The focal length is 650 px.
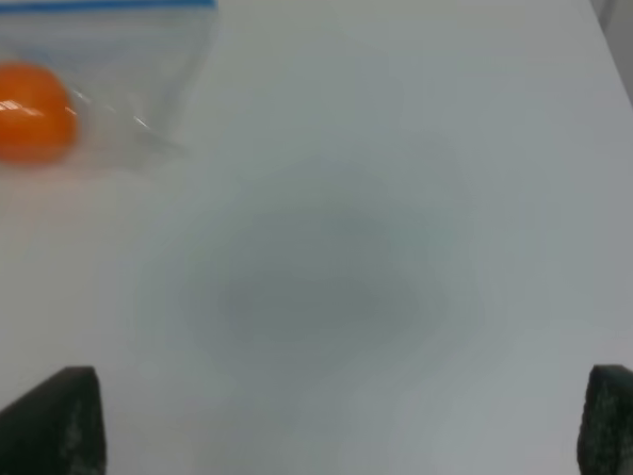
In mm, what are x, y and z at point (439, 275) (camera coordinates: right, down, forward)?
(84, 26, 439)

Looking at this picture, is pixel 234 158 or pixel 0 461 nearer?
pixel 0 461

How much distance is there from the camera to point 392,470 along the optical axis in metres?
0.361

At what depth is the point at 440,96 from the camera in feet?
1.783

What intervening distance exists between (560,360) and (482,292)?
0.209ft

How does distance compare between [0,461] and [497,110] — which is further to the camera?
[497,110]

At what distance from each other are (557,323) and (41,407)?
0.376m

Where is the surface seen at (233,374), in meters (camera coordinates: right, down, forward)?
(-0.050, 0.083, 0.394)

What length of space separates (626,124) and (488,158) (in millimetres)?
125

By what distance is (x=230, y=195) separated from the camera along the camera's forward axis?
474 millimetres

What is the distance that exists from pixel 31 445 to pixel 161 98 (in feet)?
1.532

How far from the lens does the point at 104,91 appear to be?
1.737 feet

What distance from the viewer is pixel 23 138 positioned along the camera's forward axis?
17.91 inches

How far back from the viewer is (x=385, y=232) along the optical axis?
1.507 feet

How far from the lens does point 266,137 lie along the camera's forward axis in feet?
1.668

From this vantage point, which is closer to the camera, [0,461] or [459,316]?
[0,461]

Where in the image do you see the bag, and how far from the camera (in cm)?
(85, 85), 53.2 cm

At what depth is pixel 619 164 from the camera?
50.3 cm
